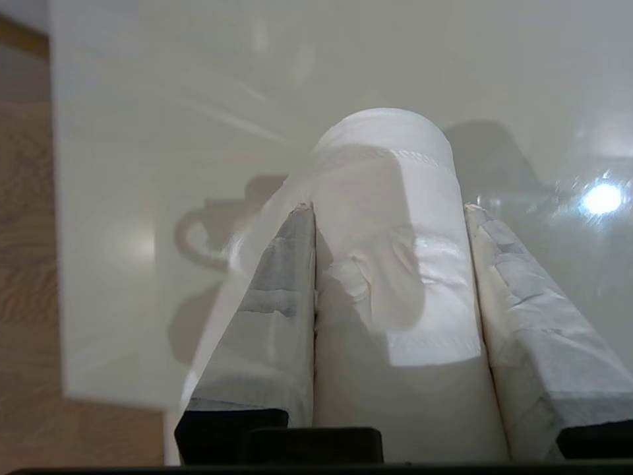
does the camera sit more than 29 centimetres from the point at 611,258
No.
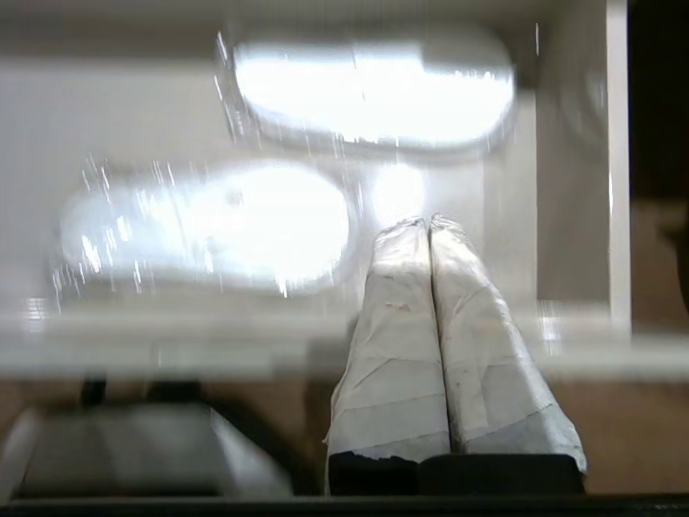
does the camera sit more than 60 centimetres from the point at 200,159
No.
